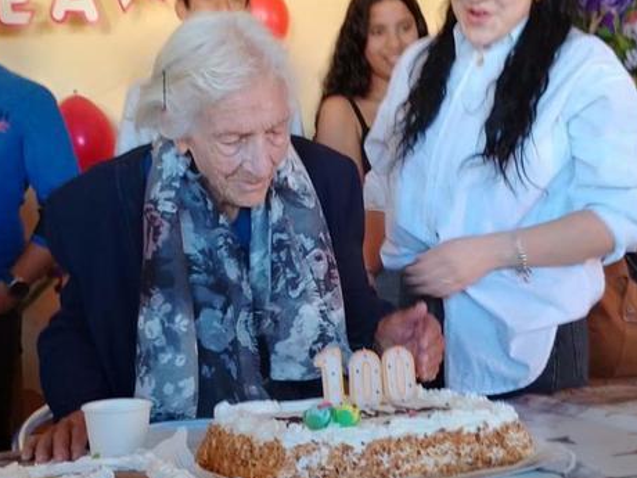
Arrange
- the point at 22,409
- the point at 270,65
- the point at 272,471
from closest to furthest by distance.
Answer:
the point at 272,471 → the point at 270,65 → the point at 22,409

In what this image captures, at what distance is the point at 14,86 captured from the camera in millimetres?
3327

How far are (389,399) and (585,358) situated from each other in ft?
2.26

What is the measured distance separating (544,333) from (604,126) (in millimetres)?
366

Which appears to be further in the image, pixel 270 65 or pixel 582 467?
pixel 270 65

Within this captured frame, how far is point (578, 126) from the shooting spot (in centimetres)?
205

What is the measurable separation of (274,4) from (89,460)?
3114mm

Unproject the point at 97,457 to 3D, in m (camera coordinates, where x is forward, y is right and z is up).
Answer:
(1.33, -0.24, -0.24)

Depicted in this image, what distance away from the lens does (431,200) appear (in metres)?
2.15

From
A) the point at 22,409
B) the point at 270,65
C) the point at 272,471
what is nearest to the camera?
the point at 272,471

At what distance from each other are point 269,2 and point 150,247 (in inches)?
94.6

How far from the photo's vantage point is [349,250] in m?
2.19

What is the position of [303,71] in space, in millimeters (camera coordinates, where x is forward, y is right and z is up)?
(4490, -53, 615)

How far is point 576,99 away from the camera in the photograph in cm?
204

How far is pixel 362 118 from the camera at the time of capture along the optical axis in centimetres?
323

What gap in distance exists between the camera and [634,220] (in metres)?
2.05

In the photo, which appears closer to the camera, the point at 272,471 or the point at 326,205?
the point at 272,471

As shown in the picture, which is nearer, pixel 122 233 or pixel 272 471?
pixel 272 471

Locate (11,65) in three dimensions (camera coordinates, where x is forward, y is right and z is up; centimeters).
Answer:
(418, -104, 59)

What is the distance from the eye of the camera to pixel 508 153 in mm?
2037

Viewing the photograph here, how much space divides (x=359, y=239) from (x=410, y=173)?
5.9 inches

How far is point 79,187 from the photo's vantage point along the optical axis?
201 cm

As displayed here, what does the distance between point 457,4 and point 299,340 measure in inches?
25.3
